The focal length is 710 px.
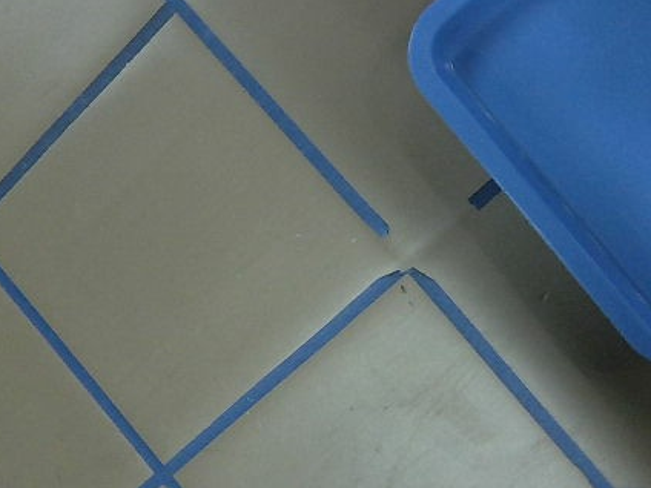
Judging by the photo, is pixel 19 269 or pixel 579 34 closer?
pixel 579 34

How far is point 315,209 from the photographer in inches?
19.27

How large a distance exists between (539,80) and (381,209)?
0.431 feet

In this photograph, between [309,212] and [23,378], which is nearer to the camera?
[309,212]

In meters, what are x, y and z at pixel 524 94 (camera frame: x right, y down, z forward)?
(0.128, -0.097, 0.455)

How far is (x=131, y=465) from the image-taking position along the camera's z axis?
530 millimetres

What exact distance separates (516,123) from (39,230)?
35.4cm

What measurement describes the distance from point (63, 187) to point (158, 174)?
76 millimetres

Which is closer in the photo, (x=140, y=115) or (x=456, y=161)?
(x=456, y=161)

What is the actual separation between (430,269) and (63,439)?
306 mm

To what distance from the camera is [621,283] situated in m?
0.447

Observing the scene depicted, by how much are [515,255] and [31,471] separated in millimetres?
397

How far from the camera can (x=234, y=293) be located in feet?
1.659

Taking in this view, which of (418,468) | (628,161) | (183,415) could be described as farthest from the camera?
(183,415)

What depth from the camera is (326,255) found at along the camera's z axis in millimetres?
489

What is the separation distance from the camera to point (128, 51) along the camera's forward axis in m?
0.512

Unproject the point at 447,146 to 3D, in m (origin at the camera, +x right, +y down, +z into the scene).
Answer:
(0.081, -0.065, 0.468)

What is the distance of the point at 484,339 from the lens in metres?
0.468

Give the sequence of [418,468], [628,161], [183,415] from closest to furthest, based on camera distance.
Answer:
1. [628,161]
2. [418,468]
3. [183,415]

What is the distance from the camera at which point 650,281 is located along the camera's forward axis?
17.47 inches

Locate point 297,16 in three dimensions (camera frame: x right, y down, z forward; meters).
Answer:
(-0.019, -0.156, 0.485)

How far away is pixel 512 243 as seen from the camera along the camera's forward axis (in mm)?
462

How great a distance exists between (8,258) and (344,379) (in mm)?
272
